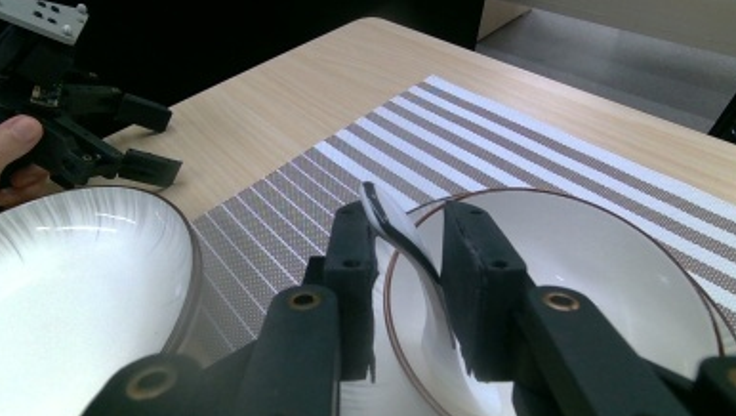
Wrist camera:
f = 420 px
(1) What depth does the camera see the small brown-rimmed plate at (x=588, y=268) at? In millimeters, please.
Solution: Around 186 millimetres
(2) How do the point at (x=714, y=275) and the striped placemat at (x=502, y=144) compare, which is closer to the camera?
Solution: The point at (x=714, y=275)
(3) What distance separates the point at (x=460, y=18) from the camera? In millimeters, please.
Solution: Around 1308 millimetres
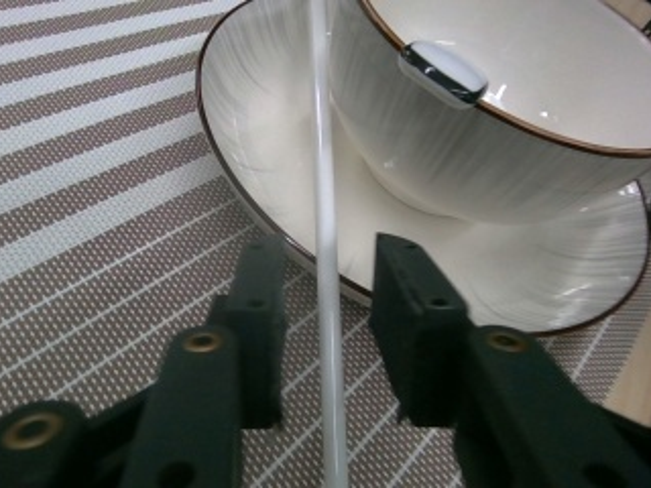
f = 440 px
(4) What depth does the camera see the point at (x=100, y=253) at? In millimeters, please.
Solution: Around 133 millimetres
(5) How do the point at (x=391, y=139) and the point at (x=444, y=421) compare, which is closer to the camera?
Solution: The point at (x=444, y=421)
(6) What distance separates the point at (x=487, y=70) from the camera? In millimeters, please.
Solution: Around 189 millimetres
